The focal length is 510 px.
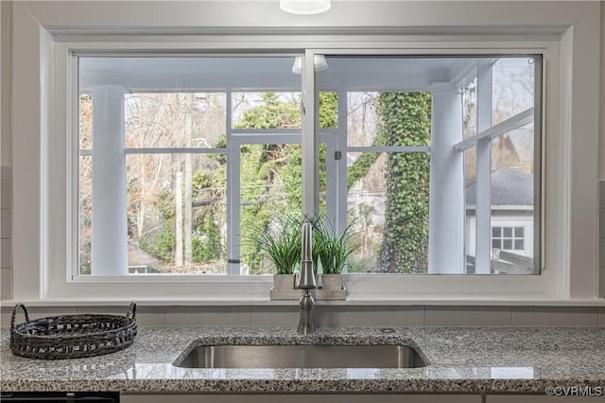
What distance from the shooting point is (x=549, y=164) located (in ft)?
6.09

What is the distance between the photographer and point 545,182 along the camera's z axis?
6.11 feet

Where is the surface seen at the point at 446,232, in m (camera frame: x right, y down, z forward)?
(0.54, 0.12, 1.90)

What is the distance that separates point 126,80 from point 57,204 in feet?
1.72

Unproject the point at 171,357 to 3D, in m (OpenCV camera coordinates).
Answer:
(-0.37, 0.44, 1.42)

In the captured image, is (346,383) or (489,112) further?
(489,112)

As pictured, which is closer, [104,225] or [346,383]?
[346,383]

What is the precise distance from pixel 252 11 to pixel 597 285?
1.55 m

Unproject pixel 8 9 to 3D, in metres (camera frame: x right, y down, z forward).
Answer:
(-1.03, -0.67, 1.78)

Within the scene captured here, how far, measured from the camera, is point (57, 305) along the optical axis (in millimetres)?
1770

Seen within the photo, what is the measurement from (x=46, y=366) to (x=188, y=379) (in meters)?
0.41

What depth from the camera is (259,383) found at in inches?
48.7

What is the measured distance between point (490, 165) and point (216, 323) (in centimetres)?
117

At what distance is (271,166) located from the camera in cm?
190

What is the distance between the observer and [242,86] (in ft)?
6.26

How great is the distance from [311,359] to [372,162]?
0.75m

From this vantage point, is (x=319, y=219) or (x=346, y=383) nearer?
(x=346, y=383)

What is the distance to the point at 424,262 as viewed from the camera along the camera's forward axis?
1.89 metres

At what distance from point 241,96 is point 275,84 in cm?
14

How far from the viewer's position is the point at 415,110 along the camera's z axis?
1.89 metres

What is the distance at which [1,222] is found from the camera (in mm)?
1777
